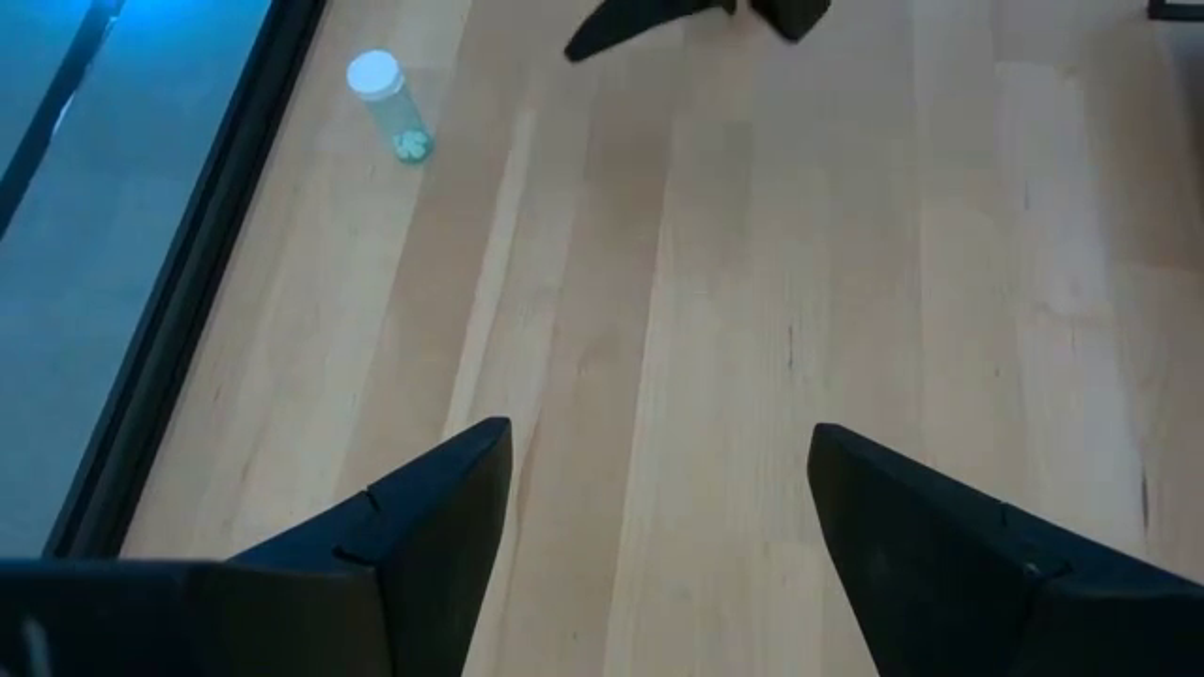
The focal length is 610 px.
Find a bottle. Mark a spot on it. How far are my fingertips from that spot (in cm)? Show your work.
Where the fingertips would meet: pixel (663, 451), depth ~ 11.0 cm
Bottle: pixel (373, 72), depth ~ 30.8 cm
Ahead = object depth - fingertip depth = 30.8 - 11.0 = 19.8 cm
Right of the fingertips ~ -12.9 cm
Down from the fingertips ~ -15.8 cm
Straight-line distance = sqrt(ahead**2 + right**2 + down**2) = sqrt(19.8**2 + (-12.9)**2 + (-15.8)**2) = 28.4 cm
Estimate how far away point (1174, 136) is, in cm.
34.2
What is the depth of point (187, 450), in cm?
31.1
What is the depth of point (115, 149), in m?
1.44
